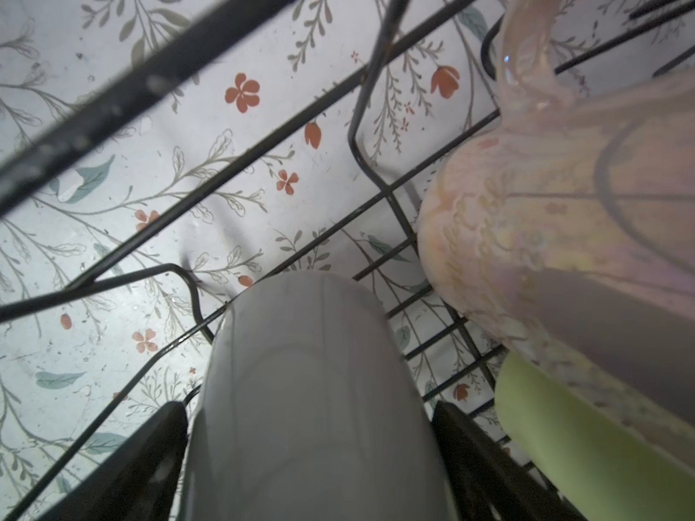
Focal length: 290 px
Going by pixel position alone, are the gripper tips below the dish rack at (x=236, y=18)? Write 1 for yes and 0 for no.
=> 1
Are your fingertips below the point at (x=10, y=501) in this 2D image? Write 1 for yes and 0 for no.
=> 0
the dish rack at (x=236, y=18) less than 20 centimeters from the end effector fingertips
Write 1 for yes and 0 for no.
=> 1
